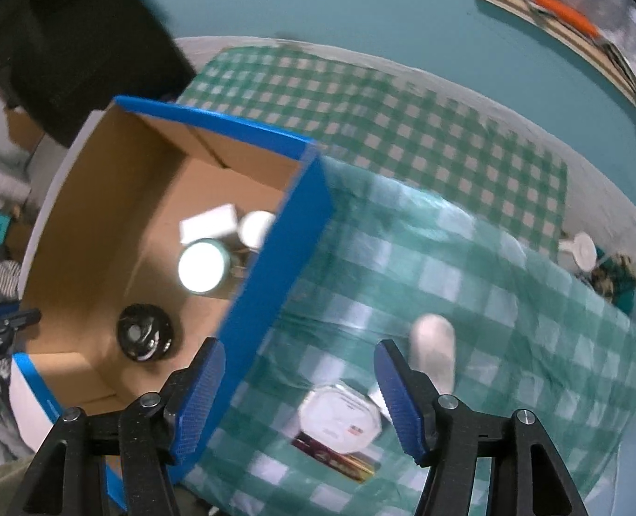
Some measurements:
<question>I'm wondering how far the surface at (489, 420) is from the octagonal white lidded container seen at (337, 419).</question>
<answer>Approximately 16.2 centimeters.</answer>
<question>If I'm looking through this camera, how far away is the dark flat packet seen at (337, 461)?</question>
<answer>Approximately 20.2 centimeters.</answer>
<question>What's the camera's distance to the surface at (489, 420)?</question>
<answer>Approximately 6.7 centimeters.</answer>
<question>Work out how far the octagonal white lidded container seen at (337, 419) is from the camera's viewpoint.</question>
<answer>Approximately 20.4 centimeters.</answer>
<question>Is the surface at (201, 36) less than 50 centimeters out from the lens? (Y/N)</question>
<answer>N.</answer>
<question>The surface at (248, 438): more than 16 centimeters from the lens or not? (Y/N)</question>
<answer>Y.</answer>
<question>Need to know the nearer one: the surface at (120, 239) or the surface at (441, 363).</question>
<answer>The surface at (441, 363).</answer>
